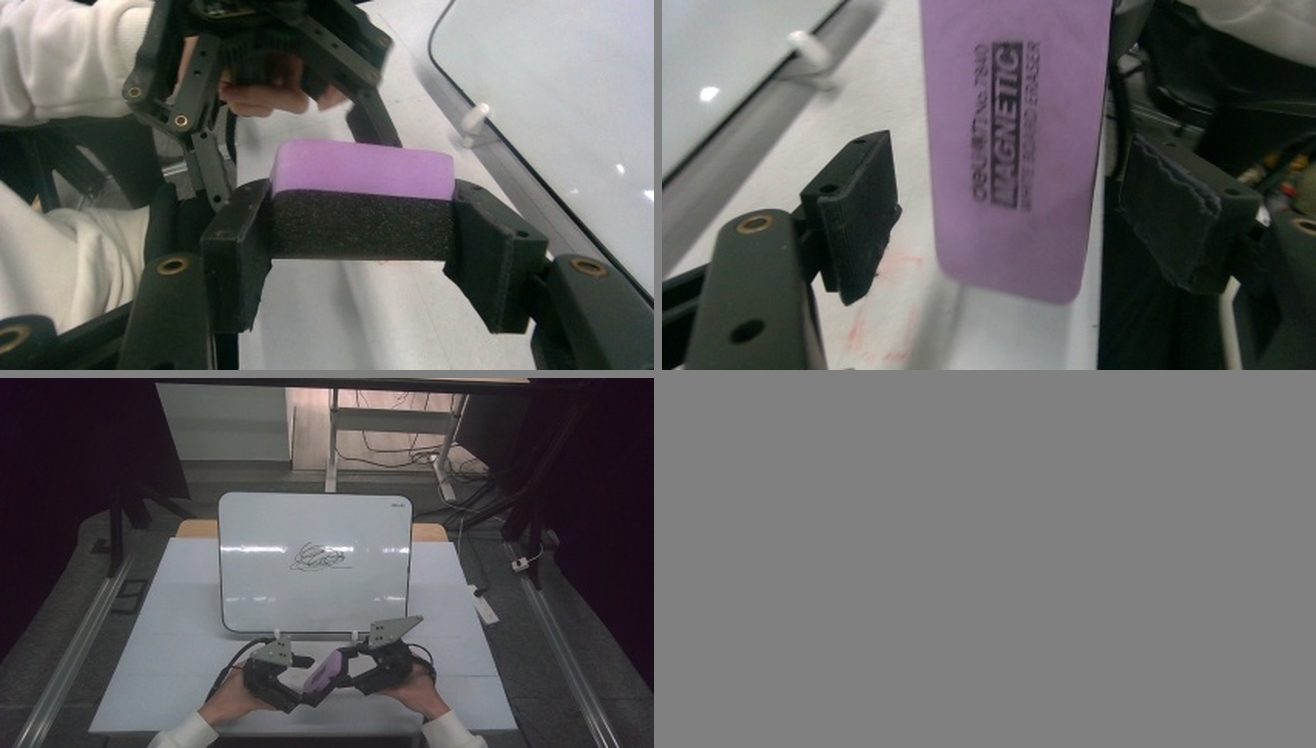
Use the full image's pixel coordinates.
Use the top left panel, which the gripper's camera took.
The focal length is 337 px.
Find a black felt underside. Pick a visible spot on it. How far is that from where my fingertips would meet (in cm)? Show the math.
Where the fingertips would meet: at (352, 204), depth ≈ 11.2 cm
Black felt underside: at (359, 226), depth ≈ 8.7 cm
Ahead = object depth - fingertip depth = 8.7 - 11.2 = -2.5 cm
Right of the fingertips ≈ 0.0 cm
Down from the fingertips ≈ 0.4 cm
Distance = √(ahead² + right² + down²) = √((-2.5)² + 0.0² + 0.4²) = 2.5 cm
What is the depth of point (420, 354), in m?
0.172
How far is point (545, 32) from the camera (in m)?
0.213
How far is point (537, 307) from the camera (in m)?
0.069
